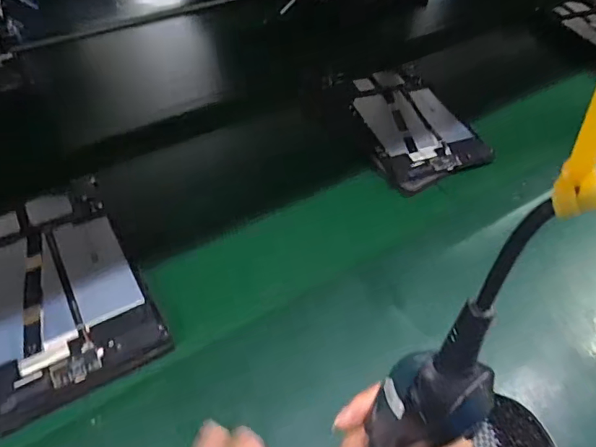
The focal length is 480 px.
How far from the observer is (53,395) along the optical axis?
0.40 m

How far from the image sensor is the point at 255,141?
66.7 centimetres

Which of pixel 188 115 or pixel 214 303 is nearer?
pixel 214 303

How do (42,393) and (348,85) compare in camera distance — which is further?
(348,85)

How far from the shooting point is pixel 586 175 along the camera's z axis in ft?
0.41

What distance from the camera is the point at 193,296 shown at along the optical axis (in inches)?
18.59

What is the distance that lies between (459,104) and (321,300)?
830 millimetres

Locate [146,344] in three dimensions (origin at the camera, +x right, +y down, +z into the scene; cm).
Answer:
(-13.3, 10.7, 43.4)

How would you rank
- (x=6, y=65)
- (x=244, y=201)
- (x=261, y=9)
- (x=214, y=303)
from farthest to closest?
(x=261, y=9)
(x=6, y=65)
(x=244, y=201)
(x=214, y=303)

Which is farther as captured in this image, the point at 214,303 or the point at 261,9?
the point at 261,9

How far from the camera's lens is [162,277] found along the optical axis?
48.0 cm

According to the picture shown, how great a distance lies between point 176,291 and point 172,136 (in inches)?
10.60

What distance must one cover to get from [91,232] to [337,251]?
0.839ft

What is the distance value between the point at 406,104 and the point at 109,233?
1.404ft

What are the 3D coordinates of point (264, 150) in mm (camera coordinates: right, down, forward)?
(-45, -100, 659)

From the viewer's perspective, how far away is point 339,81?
723 mm

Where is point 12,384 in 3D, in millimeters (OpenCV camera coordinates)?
(-228, 129, 404)

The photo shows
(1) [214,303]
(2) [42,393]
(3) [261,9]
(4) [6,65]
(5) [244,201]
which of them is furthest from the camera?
(3) [261,9]

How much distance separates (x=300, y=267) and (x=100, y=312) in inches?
7.48

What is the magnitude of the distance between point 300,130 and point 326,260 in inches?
9.42

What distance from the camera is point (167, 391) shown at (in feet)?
1.38

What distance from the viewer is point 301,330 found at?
45.4cm

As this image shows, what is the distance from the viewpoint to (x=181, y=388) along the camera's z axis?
0.42m
